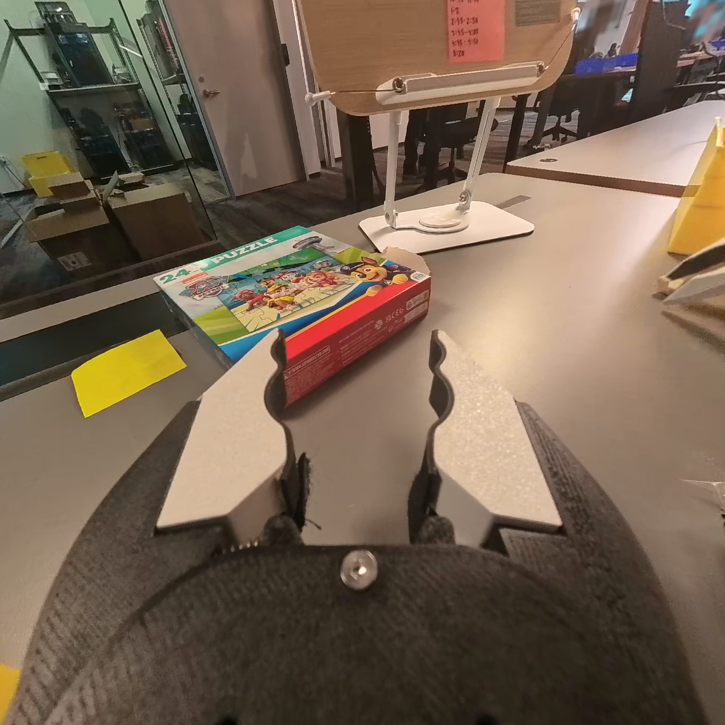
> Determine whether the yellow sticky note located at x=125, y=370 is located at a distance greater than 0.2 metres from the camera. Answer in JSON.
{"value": true}
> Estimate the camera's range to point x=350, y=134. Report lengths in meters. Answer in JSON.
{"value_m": 2.52}
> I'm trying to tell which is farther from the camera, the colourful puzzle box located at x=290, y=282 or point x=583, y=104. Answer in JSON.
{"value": "point x=583, y=104"}
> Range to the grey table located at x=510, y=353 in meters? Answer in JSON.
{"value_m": 0.25}
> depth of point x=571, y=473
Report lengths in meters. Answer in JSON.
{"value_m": 0.07}
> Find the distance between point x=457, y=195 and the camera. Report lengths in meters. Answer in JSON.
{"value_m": 0.58}
